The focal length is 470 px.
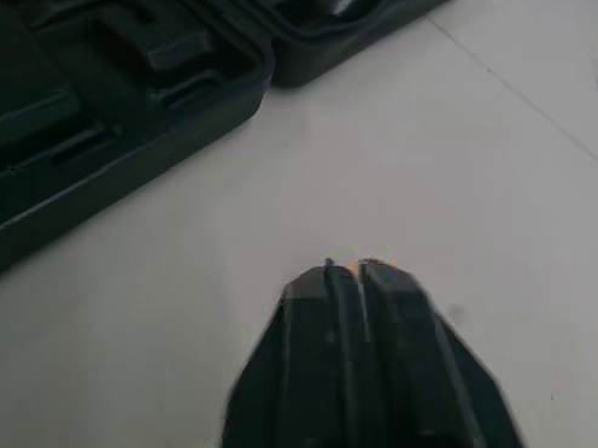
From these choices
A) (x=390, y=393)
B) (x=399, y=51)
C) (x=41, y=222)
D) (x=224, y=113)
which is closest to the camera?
(x=390, y=393)

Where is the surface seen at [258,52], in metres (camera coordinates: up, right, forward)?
(0.070, -0.017, 0.193)

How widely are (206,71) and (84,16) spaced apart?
53mm

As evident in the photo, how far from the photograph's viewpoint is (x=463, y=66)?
27.8 cm

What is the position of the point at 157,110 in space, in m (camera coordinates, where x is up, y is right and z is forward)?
(0.043, -0.054, 0.181)

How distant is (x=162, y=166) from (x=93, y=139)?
0.024 m

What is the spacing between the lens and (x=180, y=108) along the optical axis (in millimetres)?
168

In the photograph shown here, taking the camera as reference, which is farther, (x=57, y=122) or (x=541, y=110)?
(x=541, y=110)

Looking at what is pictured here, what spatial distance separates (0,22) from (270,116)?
0.349 feet

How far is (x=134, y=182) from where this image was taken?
165mm

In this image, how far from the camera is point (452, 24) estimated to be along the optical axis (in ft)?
0.978

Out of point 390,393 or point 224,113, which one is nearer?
point 390,393

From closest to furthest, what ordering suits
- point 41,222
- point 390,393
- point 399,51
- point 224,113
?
point 390,393, point 41,222, point 224,113, point 399,51

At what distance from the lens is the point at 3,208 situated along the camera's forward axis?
0.441 ft

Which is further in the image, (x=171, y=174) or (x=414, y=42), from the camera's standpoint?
(x=414, y=42)

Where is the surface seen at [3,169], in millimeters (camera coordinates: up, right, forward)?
(18, -95, 154)

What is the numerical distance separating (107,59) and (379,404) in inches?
6.97

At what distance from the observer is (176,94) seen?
0.189m

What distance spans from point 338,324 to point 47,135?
0.136 m

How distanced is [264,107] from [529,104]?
0.168 m

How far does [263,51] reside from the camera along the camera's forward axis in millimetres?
192

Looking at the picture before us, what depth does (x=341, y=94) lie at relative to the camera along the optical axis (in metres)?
0.235

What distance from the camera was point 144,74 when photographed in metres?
0.186
